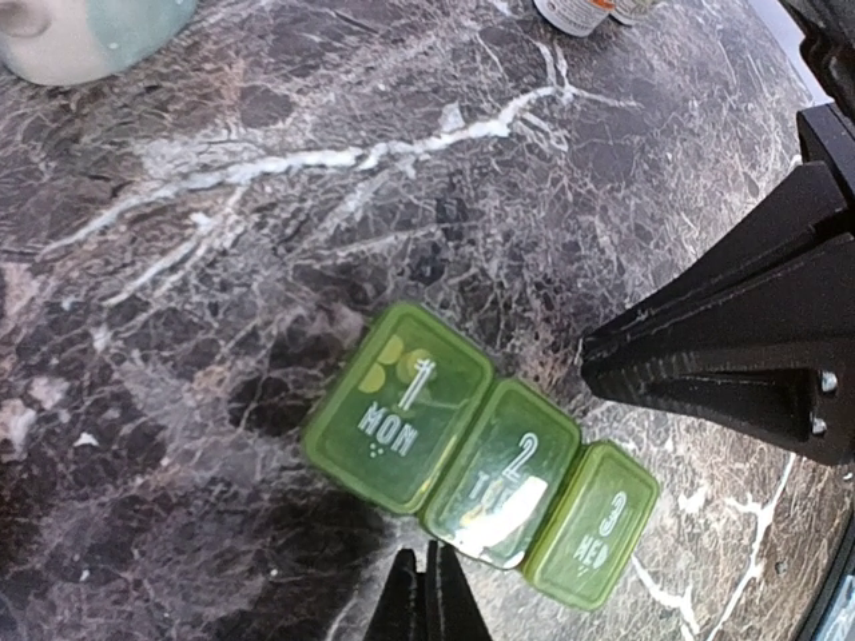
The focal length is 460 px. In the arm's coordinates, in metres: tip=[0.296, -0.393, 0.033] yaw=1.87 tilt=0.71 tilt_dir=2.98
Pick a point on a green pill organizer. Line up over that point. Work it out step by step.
Green pill organizer: pixel (446, 444)
Going straight down, the gripper lands at: (400, 544)
Error right in the picture: about 0.002 m
Error up in the picture: about 0.028 m
Picture right, in the arm's axes = (cos(yaw), sin(yaw)) = (cos(1.87), sin(1.87)) = (-0.295, 0.956)
Picture up, in the arm's axes = (-sin(yaw), cos(yaw)) = (-0.956, -0.295)
Move = error right * picture right + error up * picture up = 0.002 * (-0.295, 0.956) + 0.028 * (-0.956, -0.295) = (-0.027, -0.006) m
Goal = tip + move = (0.296, -0.393) + (-0.027, -0.006) = (0.269, -0.399) m
Length of the move = sqrt((-0.027)^2 + (-0.006)^2) = 0.028 m
Already lined up (within 0.02 m)? 0.028 >= 0.02, so no
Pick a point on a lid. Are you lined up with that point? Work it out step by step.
Lid: pixel (388, 428)
Going straight down, the gripper lands at: (400, 544)
Error right in the picture: about -0.010 m
Error up in the picture: about 0.031 m
Picture right, in the arm's axes = (cos(yaw), sin(yaw)) = (cos(1.87), sin(1.87)) = (-0.295, 0.956)
Picture up, in the arm's axes = (-sin(yaw), cos(yaw)) = (-0.956, -0.295)
Move = error right * picture right + error up * picture up = -0.010 * (-0.295, 0.956) + 0.031 * (-0.956, -0.295) = (-0.027, -0.019) m
Goal = tip + move = (0.296, -0.393) + (-0.027, -0.019) = (0.269, -0.412) m
Length of the move = sqrt((-0.027)^2 + (-0.019)^2) = 0.033 m
Lined up (within 0.02 m)? 0.033 >= 0.02, so no
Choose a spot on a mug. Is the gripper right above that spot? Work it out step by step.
Mug: pixel (60, 43)
Going straight down, the gripper lands at: (400, 544)
Error right in the picture: about -0.101 m
Error up in the picture: about 0.124 m
Picture right, in the arm's axes = (cos(yaw), sin(yaw)) = (cos(1.87), sin(1.87)) = (-0.295, 0.956)
Picture up, in the arm's axes = (-sin(yaw), cos(yaw)) = (-0.956, -0.295)
Move = error right * picture right + error up * picture up = -0.101 * (-0.295, 0.956) + 0.124 * (-0.956, -0.295) = (-0.089, -0.133) m
Goal = tip + move = (0.296, -0.393) + (-0.089, -0.133) = (0.207, -0.526) m
Length of the move = sqrt((-0.089)^2 + (-0.133)^2) = 0.160 m
Lined up (within 0.02 m)? 0.160 >= 0.02, so no
